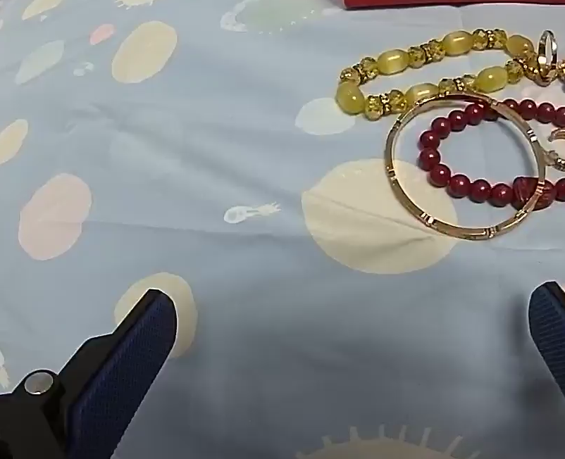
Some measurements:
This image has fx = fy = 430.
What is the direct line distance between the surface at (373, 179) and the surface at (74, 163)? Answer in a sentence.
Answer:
That's roughly 14.5cm.
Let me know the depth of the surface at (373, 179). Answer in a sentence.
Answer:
I'd say 15.1cm.
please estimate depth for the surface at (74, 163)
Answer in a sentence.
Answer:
It's about 19.7cm away.
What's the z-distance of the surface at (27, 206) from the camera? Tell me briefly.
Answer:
Maybe 19.4cm.
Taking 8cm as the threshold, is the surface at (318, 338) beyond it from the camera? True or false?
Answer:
True
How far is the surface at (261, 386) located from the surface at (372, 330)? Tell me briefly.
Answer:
About 3.8cm apart.
